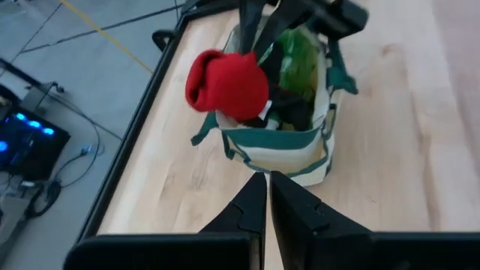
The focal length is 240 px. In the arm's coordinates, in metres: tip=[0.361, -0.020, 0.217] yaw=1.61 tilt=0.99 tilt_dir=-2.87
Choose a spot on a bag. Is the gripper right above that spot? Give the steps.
Bag: pixel (289, 152)
Going straight down, the gripper lands at: (315, 255)
Error right in the picture ≈ 0.000 m
Error up in the picture ≈ 0.073 m
Picture right, in the arm's axes = (cos(yaw), sin(yaw)) = (cos(1.61), sin(1.61)) = (-0.039, 0.999)
Picture up, in the arm's axes = (-sin(yaw), cos(yaw)) = (-0.999, -0.039)
Move = error right * picture right + error up * picture up = 0.000 * (-0.039, 0.999) + 0.073 * (-0.999, -0.039) = (-0.073, -0.003) m
New position = tip + move = (0.361, -0.020) + (-0.073, -0.003) = (0.288, -0.023) m
Length of the move = sqrt((-0.073)^2 + (-0.003)^2) = 0.073 m
Lined up (within 0.02 m)? 0.073 >= 0.02, so no
